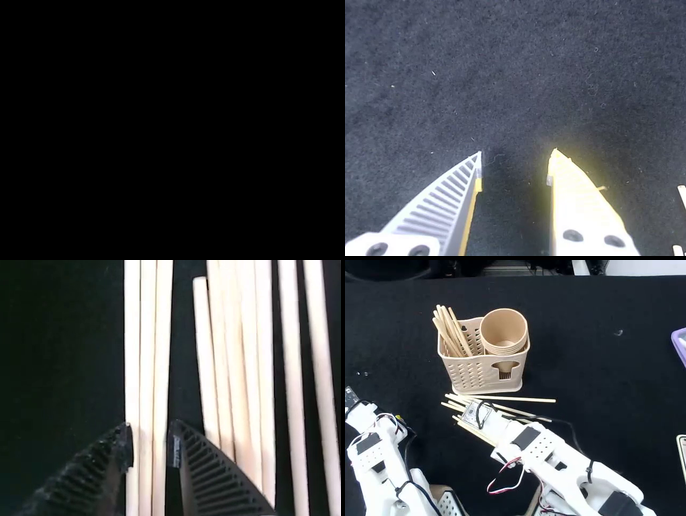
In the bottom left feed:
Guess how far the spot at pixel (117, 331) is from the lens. roughly 11.8 cm
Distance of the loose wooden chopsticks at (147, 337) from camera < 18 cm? yes
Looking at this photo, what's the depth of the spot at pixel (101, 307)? roughly 11.6 cm
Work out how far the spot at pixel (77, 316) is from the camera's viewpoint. roughly 11.6 cm
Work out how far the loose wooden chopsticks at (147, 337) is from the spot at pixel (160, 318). roughly 0.9 cm
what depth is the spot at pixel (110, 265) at roughly 11.3 cm
